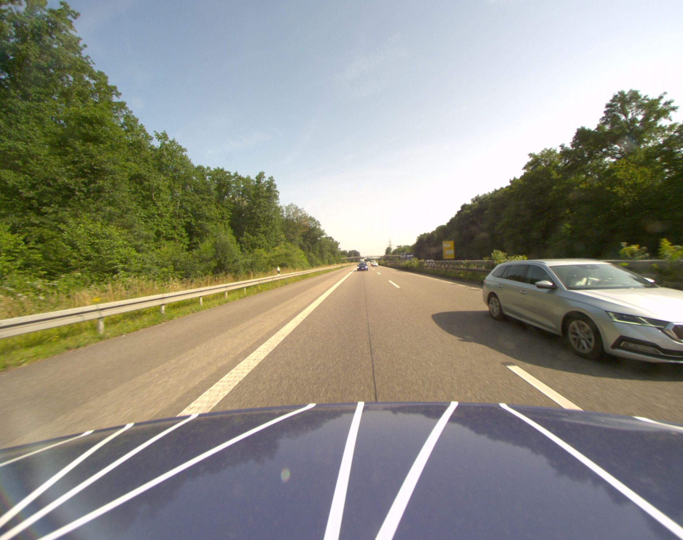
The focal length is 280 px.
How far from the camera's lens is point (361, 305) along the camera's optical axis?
1055cm

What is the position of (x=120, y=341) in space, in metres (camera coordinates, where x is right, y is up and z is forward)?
(-5.09, -1.66, 6.86)

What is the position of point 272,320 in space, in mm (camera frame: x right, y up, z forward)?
(-2029, -1513, 8490)

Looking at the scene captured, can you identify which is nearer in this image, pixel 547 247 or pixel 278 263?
pixel 278 263

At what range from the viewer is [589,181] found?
3690cm

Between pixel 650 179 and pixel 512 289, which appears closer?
pixel 512 289

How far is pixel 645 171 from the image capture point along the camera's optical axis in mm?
33840

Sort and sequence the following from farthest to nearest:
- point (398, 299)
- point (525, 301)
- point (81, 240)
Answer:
point (81, 240), point (398, 299), point (525, 301)

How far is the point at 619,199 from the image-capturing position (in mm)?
33402

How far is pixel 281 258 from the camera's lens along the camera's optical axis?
3747cm

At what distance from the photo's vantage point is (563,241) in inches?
1692

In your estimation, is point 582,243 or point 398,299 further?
point 582,243

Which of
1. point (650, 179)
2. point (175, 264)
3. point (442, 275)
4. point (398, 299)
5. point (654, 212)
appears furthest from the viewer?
point (654, 212)

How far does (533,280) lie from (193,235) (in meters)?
68.2

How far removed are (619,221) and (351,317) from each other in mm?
45585

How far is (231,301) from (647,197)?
54484mm

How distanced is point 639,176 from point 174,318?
5216cm

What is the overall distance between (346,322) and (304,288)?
10.9 m

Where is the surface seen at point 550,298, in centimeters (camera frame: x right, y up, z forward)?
(459, -62, 574)

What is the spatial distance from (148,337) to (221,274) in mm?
25848

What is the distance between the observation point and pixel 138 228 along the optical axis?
23649 mm

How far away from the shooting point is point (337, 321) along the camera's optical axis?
308 inches

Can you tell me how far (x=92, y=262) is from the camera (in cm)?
1849
